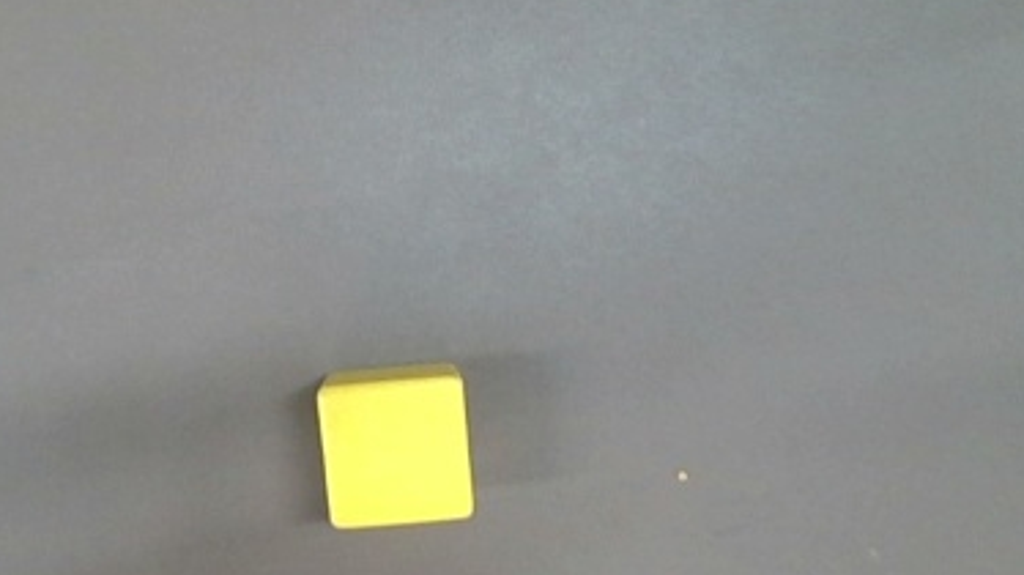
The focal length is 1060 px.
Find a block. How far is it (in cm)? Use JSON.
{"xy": [398, 447], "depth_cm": 35.6}
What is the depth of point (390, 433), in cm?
35.6
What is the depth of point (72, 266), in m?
0.394
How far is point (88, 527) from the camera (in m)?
0.409
